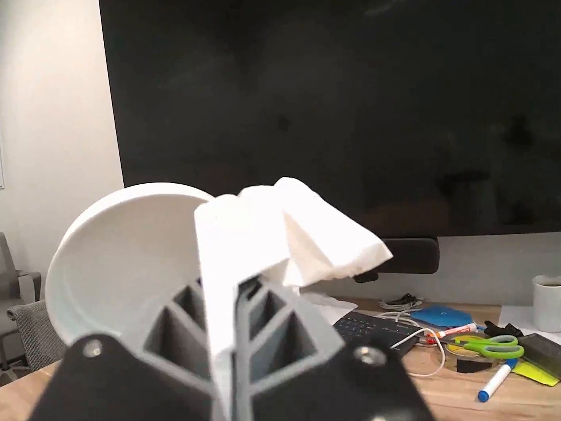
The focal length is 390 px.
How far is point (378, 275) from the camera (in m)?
1.014
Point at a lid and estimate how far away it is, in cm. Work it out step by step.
Pixel: (129, 251)
Edge pixels: (47, 312), (208, 194)
Apparent size = √((208 - 47)² + (312 - 194)²) = 200 px
Actual size ≈ 15.2 cm
Distance from the camera = focal length · actual size / apparent size = 390 · 15.2 / 200 = 29.6 cm
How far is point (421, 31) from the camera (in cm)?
75.6
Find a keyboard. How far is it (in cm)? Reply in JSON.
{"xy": [356, 325], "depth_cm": 83.4}
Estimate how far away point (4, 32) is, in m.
2.296
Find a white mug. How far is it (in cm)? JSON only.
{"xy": [550, 308], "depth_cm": 65.6}
